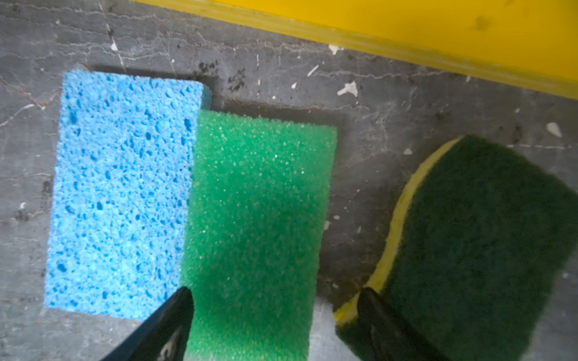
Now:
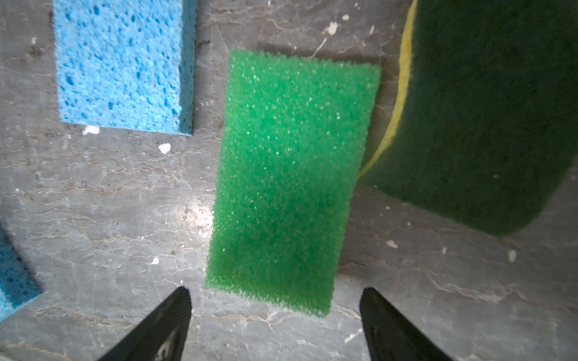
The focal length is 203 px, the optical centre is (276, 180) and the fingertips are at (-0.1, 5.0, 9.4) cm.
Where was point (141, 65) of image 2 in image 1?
[142, 259]
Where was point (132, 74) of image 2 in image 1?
[132, 267]
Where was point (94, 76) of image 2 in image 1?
[89, 265]
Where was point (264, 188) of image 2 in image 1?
out of view
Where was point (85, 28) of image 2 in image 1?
[85, 221]
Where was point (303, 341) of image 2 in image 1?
out of view
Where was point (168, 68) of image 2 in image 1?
[170, 266]
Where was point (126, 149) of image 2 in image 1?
[115, 320]
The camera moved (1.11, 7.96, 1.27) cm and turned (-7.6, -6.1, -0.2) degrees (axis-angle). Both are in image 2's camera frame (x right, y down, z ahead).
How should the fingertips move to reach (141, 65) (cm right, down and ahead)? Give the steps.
In image 1: (142, 259)
Lens distortion: small
Without the rotation = (142, 259) rotated by (7.6, 6.1, 0.2) degrees = (175, 225)
Disparity in y = 225 - 65 = 160 px
Pixels from centre = 225 - 180 = 45 px
Depth = (focal length * move down - pixels from centre * move ahead) / disparity = (203 * 7.96 - 45 * 1.27) / 160 = (1615.88 - 57.15) / 160 = 1558.73 / 160 = 9.7 cm
Right of the camera ~ -6.5 cm
Down from the camera ~ -5.2 cm
Offset = (right, down, depth) - fingertips = (-6.5, -5.2, 9.7) - (-0.1, 5.0, 9.4) = (-6.4, -10.2, 0.3) cm
Between the fingers? no
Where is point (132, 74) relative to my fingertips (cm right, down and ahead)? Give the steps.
In image 1: (132, 267)
Lens distortion: small
Without the rotation = (132, 267) rotated by (7.6, 6.1, 0.2) degrees = (167, 232)
Disparity in y = 232 - 74 = 158 px
Pixels from centre = 232 - 180 = 52 px
Depth = (focal length * move down - pixels from centre * move ahead) / disparity = (203 * 7.96 - 52 * 1.27) / 158 = (1615.88 - 66.04) / 158 = 1549.84 / 158 = 9.8 cm
Right of the camera ~ -7.0 cm
Down from the camera ~ -4.8 cm
Offset = (right, down, depth) - fingertips = (-7.0, -4.8, 9.8) - (-0.1, 5.0, 9.4) = (-6.9, -9.8, 0.4) cm
Between the fingers? no
